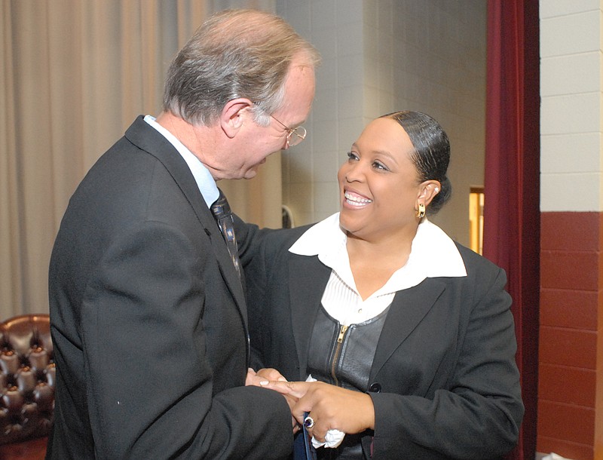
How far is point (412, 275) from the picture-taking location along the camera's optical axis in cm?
160

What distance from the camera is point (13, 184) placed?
2357 mm

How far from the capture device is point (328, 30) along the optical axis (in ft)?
11.8

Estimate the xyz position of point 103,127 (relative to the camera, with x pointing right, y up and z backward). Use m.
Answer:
(-0.98, 0.51, -2.68)

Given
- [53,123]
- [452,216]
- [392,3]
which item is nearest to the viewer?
[53,123]

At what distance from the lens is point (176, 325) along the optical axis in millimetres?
895

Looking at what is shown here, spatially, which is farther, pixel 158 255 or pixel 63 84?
pixel 63 84

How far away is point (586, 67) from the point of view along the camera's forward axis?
2391mm

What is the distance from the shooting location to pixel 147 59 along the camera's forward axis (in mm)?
2861

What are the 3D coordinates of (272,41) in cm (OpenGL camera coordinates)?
(-6, 39, -112)

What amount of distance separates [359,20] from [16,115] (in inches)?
83.6

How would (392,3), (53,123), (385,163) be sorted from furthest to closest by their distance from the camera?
(392,3)
(53,123)
(385,163)

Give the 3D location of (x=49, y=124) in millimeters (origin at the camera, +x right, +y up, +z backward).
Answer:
(-1160, 484, -2492)

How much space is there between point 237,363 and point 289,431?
0.19m

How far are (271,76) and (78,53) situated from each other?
184cm

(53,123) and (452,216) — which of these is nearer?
(53,123)

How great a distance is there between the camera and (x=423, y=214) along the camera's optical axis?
172cm

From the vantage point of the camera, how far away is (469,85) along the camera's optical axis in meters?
4.99

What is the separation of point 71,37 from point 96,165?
178 cm

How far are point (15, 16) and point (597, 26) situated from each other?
2545 millimetres

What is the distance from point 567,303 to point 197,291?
2.07 metres

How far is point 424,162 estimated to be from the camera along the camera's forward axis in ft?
5.39

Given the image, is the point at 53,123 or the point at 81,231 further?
the point at 53,123
